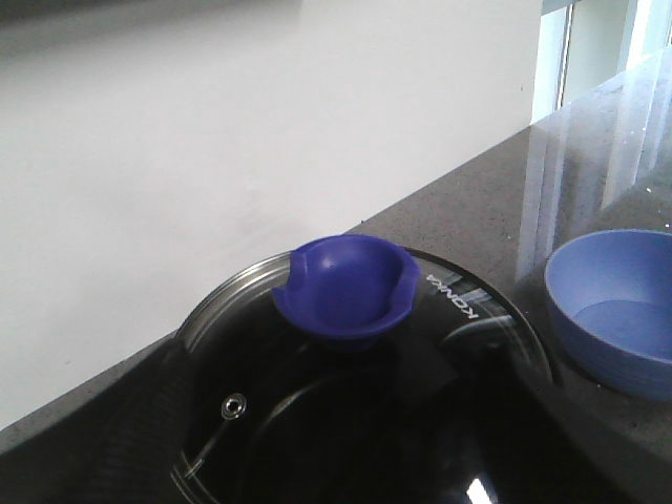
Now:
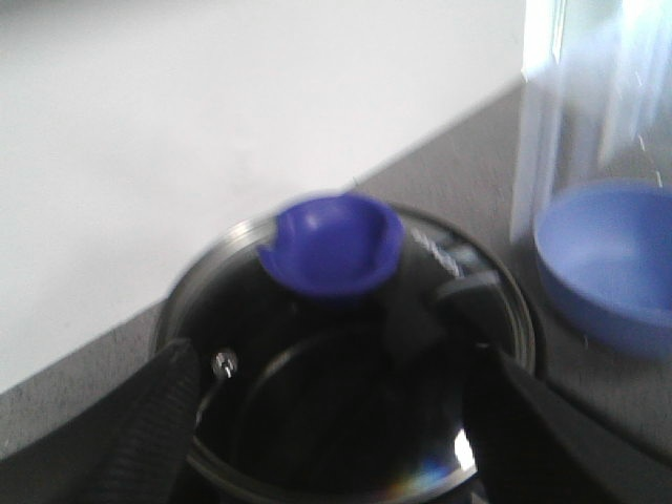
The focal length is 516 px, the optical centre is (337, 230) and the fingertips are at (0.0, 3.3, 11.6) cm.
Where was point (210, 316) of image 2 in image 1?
[220, 359]
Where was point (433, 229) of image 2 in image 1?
[445, 272]
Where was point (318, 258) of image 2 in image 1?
[333, 299]
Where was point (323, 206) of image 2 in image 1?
[338, 247]
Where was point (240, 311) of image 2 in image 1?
[249, 353]
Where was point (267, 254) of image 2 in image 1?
[283, 296]
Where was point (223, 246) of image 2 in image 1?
[234, 285]
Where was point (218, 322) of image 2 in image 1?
[228, 365]
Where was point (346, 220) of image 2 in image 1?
[361, 261]
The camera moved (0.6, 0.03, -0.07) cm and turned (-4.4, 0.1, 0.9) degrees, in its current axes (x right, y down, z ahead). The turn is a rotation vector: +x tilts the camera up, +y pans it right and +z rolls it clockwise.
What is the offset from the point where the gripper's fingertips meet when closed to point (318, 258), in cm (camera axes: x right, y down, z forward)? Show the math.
Match in image 1: (333, 299)
Lens distortion: small
Without the rotation = (333, 299) rotated by (4.4, -0.1, -0.9) degrees = (333, 259)
Disparity in x = 333 − 318 = 15 px
Pixels from centre = 333 − 337 = -4 px
Depth = (focal length × move right − pixels from centre × move ahead) / disparity = (516 × 0.6 − (-4) × (-0.07)) / 15 = (309.6 − 0.28) / 15 = 309.32 / 15 = 20.6 cm
Right of the camera = (x − centre x) × depth / focal length = (318 − 337) × 20.6 / 516 = -0.8 cm
Down from the camera = (y − centre y) × depth / focal length = (258 − 230) × 20.6 / 516 = 1.1 cm
From the fingertips = (right, down, depth) − fingertips = (-0.8, 1.1, 20.6) − (0.0, 3.3, 11.6) = (-0.8, -2.2, 9.0) cm
Between the fingers? no
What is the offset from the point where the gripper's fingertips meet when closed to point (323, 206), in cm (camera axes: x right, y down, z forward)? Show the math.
Match in image 1: (338, 247)
Lens distortion: small
Without the rotation = (338, 247) rotated by (4.4, -0.1, -0.9) degrees = (337, 207)
Disparity in x = 337 − 323 = 14 px
Pixels from centre = 337 − 337 = 0 px
Depth = (focal length × move right − pixels from centre × move ahead) / disparity = (516 × 0.6 − 0 × (-0.07)) / 14 = (309.6 − 0) / 14 = 309.6 / 14 = 22.1 cm
Right of the camera = (x − centre x) × depth / focal length = (323 − 337) × 22.1 / 516 = -0.6 cm
Down from the camera = (y − centre y) × depth / focal length = (206 − 230) × 22.1 / 516 = -1.0 cm
From the fingertips = (right, down, depth) − fingertips = (-0.6, -1.0, 22.1) − (0.0, 3.3, 11.6) = (-0.6, -4.3, 10.5) cm
Between the fingers? no
